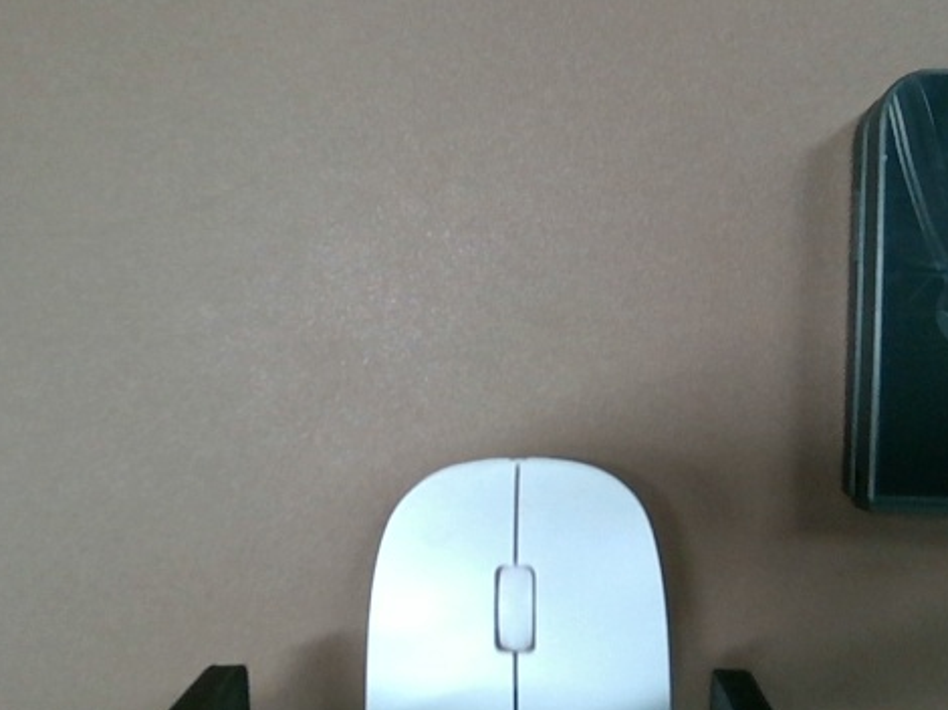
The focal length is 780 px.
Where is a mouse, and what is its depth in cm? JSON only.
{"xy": [517, 700], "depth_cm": 14.2}
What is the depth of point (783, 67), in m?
0.16
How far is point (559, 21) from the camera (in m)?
0.16
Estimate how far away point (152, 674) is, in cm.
16.7
